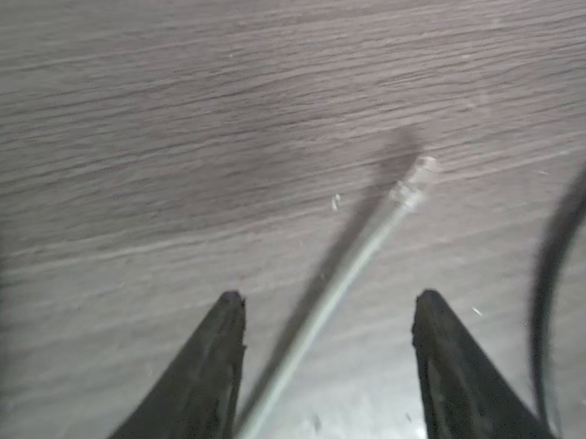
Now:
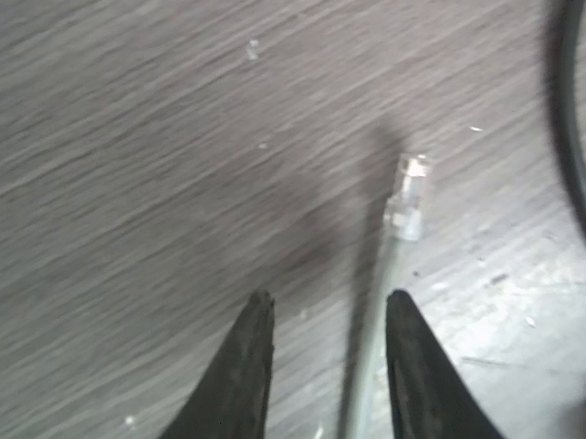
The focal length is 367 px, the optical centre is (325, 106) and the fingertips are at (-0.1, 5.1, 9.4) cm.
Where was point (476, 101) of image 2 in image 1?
[480, 289]
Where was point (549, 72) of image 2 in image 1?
[537, 285]
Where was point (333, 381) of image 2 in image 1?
out of view
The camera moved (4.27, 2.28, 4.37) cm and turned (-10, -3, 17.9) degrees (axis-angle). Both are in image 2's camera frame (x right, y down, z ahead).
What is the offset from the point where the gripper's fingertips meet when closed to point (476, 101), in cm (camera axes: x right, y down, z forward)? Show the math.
In image 1: (480, 289)
Lens distortion: small, but non-square pixels can throw off triangulation
Depth by eye ≈ 12.1 cm
Right of the camera = (x − centre x) × depth / focal length = (476 − 325) × 12.1 / 367 = 5.0 cm
Down from the camera = (y − centre y) × depth / focal length = (101 − 106) × 12.1 / 367 = -0.2 cm
Offset = (right, down, depth) − fingertips = (5.0, -0.2, 12.1) − (-0.1, 5.1, 9.4) = (5.1, -5.3, 2.7) cm
Between the fingers? no
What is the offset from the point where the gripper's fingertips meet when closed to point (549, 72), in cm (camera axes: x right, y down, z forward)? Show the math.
In image 1: (537, 285)
Lens distortion: small, but non-square pixels can throw off triangulation
Depth by eye ≈ 12.3 cm
Right of the camera = (x − centre x) × depth / focal length = (549 − 325) × 12.3 / 367 = 7.5 cm
Down from the camera = (y − centre y) × depth / focal length = (72 − 106) × 12.3 / 367 = -1.1 cm
Offset = (right, down, depth) − fingertips = (7.5, -1.1, 12.3) − (-0.1, 5.1, 9.4) = (7.6, -6.2, 2.9) cm
Between the fingers? no
